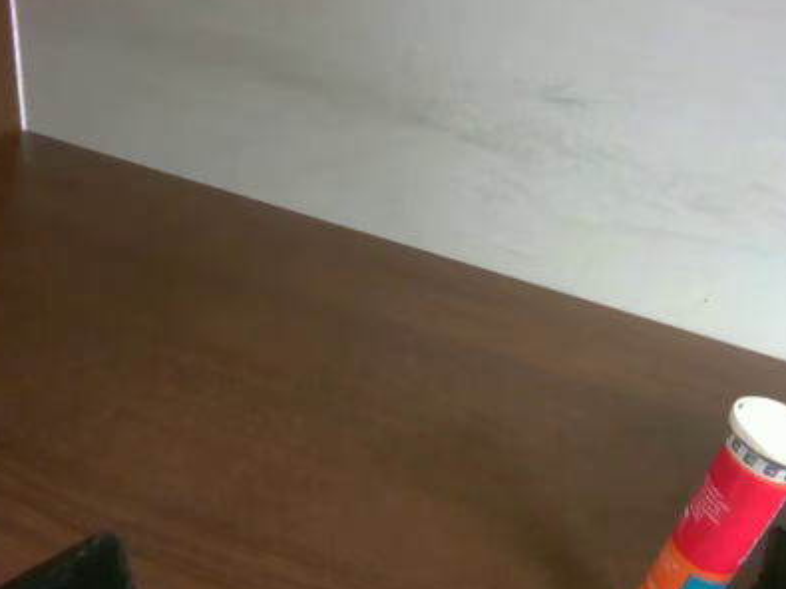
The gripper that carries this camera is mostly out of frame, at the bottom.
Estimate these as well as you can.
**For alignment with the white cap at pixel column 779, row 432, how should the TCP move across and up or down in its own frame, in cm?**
10.9 to the right, 5.1 down

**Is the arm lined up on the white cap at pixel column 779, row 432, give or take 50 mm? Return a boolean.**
False

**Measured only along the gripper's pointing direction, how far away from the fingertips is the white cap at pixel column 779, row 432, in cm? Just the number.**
10.7

